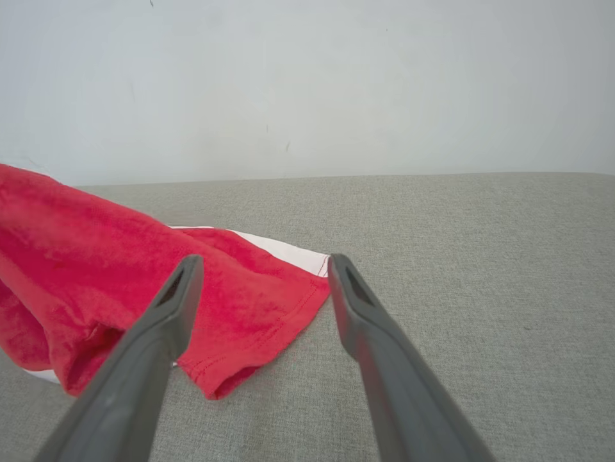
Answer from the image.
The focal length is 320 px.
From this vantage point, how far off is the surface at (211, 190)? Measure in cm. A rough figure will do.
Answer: The depth is 43 centimetres.
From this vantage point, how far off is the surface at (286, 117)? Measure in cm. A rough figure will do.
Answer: The depth is 53 centimetres.
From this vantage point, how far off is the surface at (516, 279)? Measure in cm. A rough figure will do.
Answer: The depth is 26 centimetres.
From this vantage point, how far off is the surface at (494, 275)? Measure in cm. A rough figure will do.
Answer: The depth is 26 centimetres.
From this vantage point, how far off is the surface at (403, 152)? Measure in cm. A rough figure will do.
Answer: The depth is 55 centimetres.
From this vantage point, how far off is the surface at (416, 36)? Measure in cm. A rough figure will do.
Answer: The depth is 45 centimetres.
